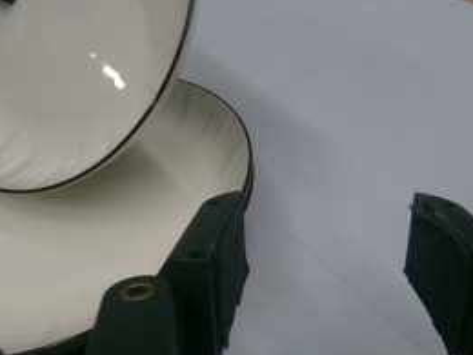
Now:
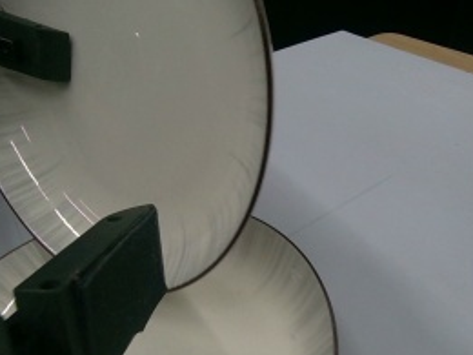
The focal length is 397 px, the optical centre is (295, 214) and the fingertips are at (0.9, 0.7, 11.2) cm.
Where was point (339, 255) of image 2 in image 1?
[272, 128]
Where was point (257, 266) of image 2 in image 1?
[194, 123]
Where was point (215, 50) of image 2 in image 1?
out of view
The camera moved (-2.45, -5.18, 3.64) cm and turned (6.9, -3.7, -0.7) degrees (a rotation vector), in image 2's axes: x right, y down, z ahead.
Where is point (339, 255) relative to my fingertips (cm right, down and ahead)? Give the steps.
In image 1: (272, 128)
Lens distortion: small
Corrected for the turn = (272, 128) rotated by (-6.9, 3.7, 0.7) degrees = (299, 177)
Parallax in y = 177 - 255 = -78 px
Pixels from centre = 177 - 214 = -37 px
Depth = (focal length × move down - pixels from centre × move ahead) / parallax = (397 × (-5.18) - (-37) × 3.64) / (-78) = (-2056.46 - (-134.68)) / (-78) = -1921.78 / (-78) = 24.6 cm
Right of the camera = (x - centre x) × depth / focal length = (339 - 295) × 24.6 / 397 = 2.7 cm
Down from the camera = (y - centre y) × depth / focal length = (255 - 214) × 24.6 / 397 = 2.5 cm
From the fingertips = (right, down, depth) - fingertips = (2.7, 2.5, 24.6) - (0.9, 0.7, 11.2) = (1.8, 1.8, 13.4) cm
Would closing now pinch that exact spot? no
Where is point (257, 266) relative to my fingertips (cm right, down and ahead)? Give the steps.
In image 1: (194, 123)
Lens distortion: small
Corrected for the turn = (194, 123) rotated by (-6.9, 3.7, 0.7) degrees = (223, 172)
Parallax in y = 172 - 266 = -94 px
Pixels from centre = 172 - 214 = -42 px
Depth = (focal length × move down - pixels from centre × move ahead) / parallax = (397 × (-5.18) - (-42) × 3.64) / (-94) = (-2056.46 - (-152.88)) / (-94) = -1903.58 / (-94) = 20.3 cm
Right of the camera = (x - centre x) × depth / focal length = (257 - 295) × 20.3 / 397 = -1.9 cm
Down from the camera = (y - centre y) × depth / focal length = (266 - 214) × 20.3 / 397 = 2.7 cm
From the fingertips = (right, down, depth) - fingertips = (-1.9, 2.7, 20.3) - (0.9, 0.7, 11.2) = (-2.8, 2.0, 9.1) cm
Would closing now pinch that exact spot? no
